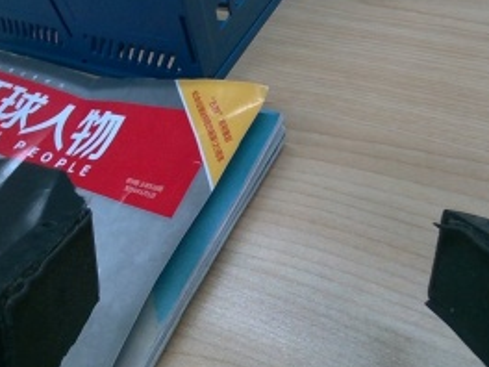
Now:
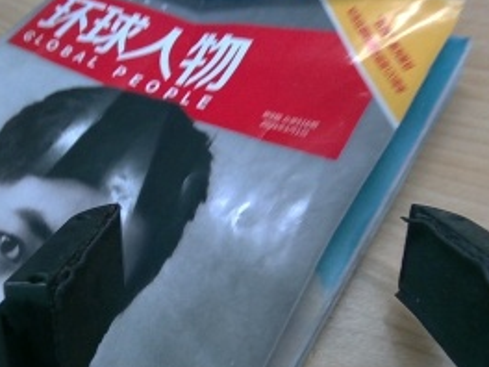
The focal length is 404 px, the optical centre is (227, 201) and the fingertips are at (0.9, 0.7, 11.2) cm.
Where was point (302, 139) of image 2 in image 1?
[151, 201]
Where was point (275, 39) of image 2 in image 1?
[141, 116]
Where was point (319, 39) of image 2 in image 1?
[172, 116]
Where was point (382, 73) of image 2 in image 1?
[211, 144]
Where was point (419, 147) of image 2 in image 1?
[244, 200]
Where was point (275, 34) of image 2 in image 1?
[142, 111]
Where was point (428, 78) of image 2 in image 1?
[239, 150]
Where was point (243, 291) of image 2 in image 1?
[96, 328]
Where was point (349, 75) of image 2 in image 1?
[188, 146]
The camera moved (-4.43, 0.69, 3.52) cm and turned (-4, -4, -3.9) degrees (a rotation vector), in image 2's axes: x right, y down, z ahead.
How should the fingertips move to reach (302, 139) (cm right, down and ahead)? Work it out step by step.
In image 1: (151, 201)
Lens distortion: small
Corrected for the turn = (151, 201) rotated by (4, 4, 3.9) degrees = (181, 169)
Shift in x = 181 − 302 = -121 px
Pixels from centre = 181 − 227 = -46 px
Depth = (focal length × move right − pixels from centre × move ahead) ÷ shift = (404 × (-4.43) − (-46) × 3.52) ÷ (-121) = (-1789.72 − (-161.92)) ÷ (-121) = -1627.8 ÷ (-121) = 13.5 cm
Right of the camera = (x − centre x) × depth ÷ focal length = (302 − 227) × 13.5 ÷ 404 = 2.5 cm
Down from the camera = (y − centre y) × depth ÷ focal length = (139 − 201) × 13.5 ÷ 404 = -2.1 cm
From the fingertips = (right, down, depth) − fingertips = (2.5, -2.1, 13.5) − (0.9, 0.7, 11.2) = (1.6, -2.8, 2.3) cm
Would the fingertips close on that exact spot? no
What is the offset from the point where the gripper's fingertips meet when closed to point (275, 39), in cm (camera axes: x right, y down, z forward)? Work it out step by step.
In image 1: (141, 116)
Lens distortion: small
Corrected for the turn = (141, 116) rotated by (4, 4, 3.9) degrees = (176, 83)
Shift in x = 176 − 275 = -99 px
Pixels from centre = 176 − 227 = -51 px
Depth = (focal length × move right − pixels from centre × move ahead) ÷ shift = (404 × (-4.43) − (-51) × 3.52) ÷ (-99) = (-1789.72 − (-179.52)) ÷ (-99) = -1610.2 ÷ (-99) = 16.3 cm
Right of the camera = (x − centre x) × depth ÷ focal length = (275 − 227) × 16.3 ÷ 404 = 1.9 cm
Down from the camera = (y − centre y) × depth ÷ focal length = (39 − 201) × 16.3 ÷ 404 = -6.5 cm
From the fingertips = (right, down, depth) − fingertips = (1.9, -6.5, 16.3) − (0.9, 0.7, 11.2) = (1.0, -7.2, 5.1) cm
Would the fingertips close on that exact spot? no
